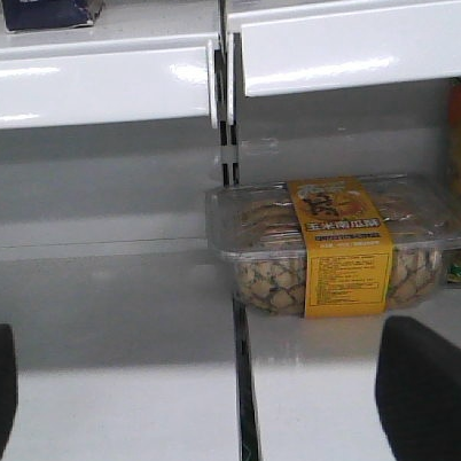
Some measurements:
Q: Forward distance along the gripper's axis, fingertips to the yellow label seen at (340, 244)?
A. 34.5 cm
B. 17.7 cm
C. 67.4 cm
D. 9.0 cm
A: A. 34.5 cm
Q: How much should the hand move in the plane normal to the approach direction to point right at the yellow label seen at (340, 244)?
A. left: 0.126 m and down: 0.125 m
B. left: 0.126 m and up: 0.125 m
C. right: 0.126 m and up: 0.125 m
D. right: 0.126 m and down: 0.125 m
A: D. right: 0.126 m and down: 0.125 m
